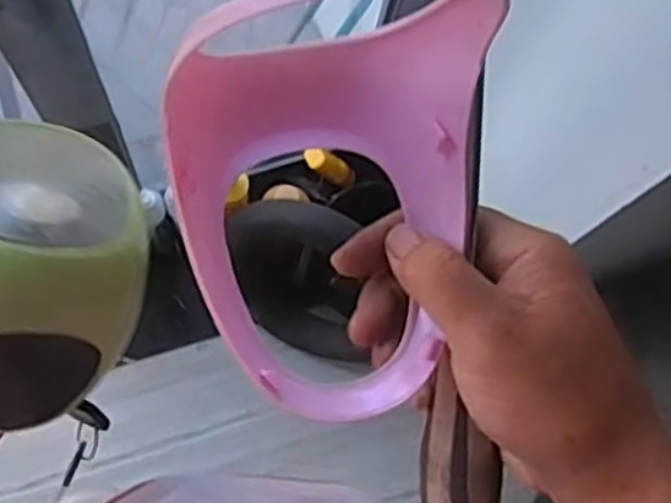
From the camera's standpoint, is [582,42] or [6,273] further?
[582,42]

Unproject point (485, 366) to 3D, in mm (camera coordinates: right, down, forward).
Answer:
(50, 39, 291)

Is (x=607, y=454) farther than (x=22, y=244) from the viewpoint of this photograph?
No

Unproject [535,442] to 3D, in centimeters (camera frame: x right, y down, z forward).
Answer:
(6.7, 6.5, 29.3)

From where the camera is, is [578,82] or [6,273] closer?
[6,273]

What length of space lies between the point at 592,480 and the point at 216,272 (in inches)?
5.77

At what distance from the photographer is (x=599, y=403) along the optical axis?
0.934ft

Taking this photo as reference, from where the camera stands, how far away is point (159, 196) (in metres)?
1.27

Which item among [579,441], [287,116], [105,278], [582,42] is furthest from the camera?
[582,42]

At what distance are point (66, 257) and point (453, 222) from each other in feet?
0.52

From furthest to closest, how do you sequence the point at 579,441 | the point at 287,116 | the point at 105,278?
1. the point at 105,278
2. the point at 287,116
3. the point at 579,441

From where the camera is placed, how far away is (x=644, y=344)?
1.74 metres

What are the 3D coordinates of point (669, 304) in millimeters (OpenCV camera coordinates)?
(639, 99, 1699)

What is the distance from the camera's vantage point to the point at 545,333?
0.29 m

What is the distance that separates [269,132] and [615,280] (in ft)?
5.16

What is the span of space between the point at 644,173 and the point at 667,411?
107.6 centimetres

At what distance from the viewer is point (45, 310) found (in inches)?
13.06

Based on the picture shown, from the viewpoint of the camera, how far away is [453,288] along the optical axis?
0.29 m

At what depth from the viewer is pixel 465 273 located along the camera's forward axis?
0.30 m

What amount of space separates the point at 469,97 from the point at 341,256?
8.1cm

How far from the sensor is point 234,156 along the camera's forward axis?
12.03 inches

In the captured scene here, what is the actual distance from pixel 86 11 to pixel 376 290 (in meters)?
1.54

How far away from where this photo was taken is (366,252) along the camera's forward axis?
329 millimetres
